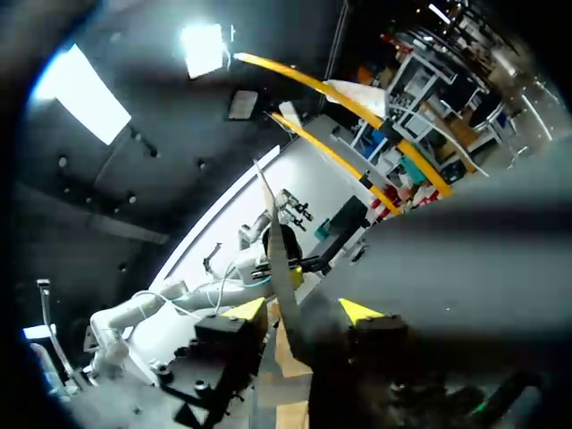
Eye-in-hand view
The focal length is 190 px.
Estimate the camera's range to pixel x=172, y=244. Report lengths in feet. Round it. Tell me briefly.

Pixel x=172, y=244 sits about 11 feet away.

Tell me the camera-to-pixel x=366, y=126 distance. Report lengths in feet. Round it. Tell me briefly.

It's roughly 8 feet from the lens.

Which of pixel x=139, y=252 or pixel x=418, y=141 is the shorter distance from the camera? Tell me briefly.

Looks like pixel x=418, y=141.

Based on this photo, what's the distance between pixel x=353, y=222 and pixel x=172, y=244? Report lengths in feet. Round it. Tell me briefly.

I'd say 12 feet.

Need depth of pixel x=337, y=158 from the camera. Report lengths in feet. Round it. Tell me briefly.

Close to 3 feet.

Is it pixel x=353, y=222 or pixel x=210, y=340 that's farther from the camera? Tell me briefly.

Pixel x=353, y=222 lies farther out.

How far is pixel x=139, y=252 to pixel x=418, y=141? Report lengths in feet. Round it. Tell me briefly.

It comes to 17 feet.

